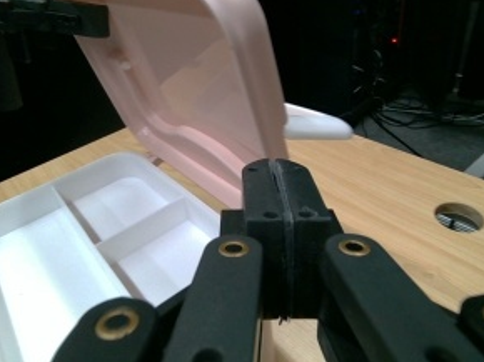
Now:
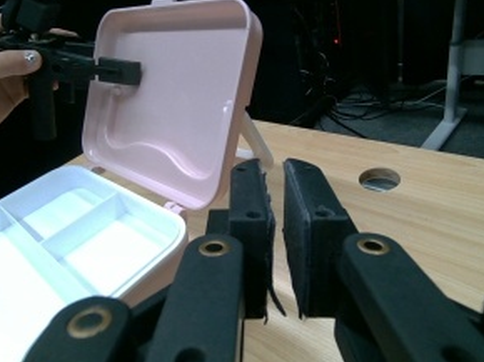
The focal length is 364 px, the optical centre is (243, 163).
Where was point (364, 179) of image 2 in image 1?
[439, 213]
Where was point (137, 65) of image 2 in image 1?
moved
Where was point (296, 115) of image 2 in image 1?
[339, 113]
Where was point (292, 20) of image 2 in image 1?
[355, 13]
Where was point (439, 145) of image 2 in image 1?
out of view
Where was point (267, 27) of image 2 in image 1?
[327, 16]
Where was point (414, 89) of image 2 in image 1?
[469, 104]
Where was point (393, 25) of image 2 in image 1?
[459, 33]
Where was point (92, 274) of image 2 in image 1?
[150, 290]
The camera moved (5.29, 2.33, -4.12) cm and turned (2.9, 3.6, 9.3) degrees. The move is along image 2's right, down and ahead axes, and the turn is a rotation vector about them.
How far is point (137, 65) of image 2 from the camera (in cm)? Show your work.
Match in image 1: it moved, so can't triangulate
Depth by eye ≈ 36.0 cm
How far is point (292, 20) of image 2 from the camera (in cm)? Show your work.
Match in image 1: (355, 13)
Lens distortion: small
Corrected for the turn = (355, 13) rotated by (-2.9, -3.6, -9.3) degrees = (305, 22)
Parallax in x = 305 − 292 = 13 px
Pixels from centre = 305 − 243 = 62 px
Depth = (focal length × move right − pixels from centre × move ahead) / parallax = (364 × 5.29 − 62 × (-4.12)) / 13 = (1925.56 − (-255.44)) / 13 = 2181 / 13 = 167.8 cm
